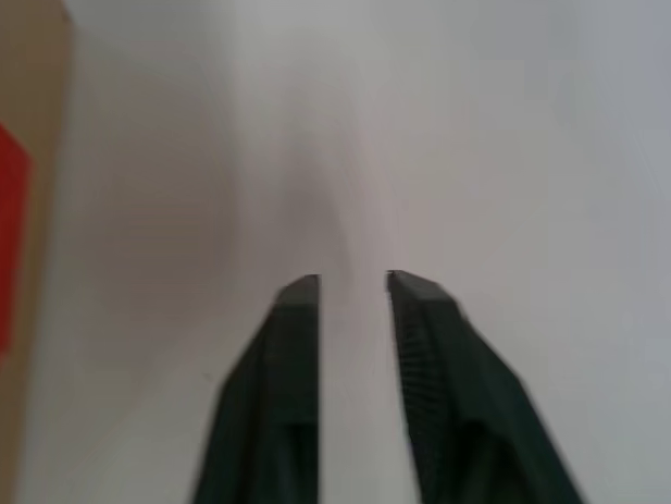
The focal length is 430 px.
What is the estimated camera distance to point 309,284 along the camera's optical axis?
0.087 meters

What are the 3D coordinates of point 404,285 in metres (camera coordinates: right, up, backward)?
(0.014, -0.007, -0.085)

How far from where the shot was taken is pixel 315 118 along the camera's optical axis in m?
0.151

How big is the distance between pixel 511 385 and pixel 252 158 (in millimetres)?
108

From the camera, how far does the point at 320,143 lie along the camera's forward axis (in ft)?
0.490

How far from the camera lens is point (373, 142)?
0.154 meters

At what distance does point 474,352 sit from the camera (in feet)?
0.222

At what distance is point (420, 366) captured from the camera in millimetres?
72

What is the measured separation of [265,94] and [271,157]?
2.4 centimetres

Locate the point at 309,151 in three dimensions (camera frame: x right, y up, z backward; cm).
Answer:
(-0.9, 3.5, -14.7)

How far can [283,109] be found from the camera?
0.488 ft

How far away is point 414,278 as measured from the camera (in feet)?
0.295

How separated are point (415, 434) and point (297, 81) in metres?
0.125

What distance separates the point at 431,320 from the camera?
0.072 meters

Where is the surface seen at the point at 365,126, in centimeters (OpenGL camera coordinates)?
(1.1, 4.5, -15.5)

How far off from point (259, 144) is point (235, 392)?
0.098 meters

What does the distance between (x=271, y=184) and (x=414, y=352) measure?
84 millimetres
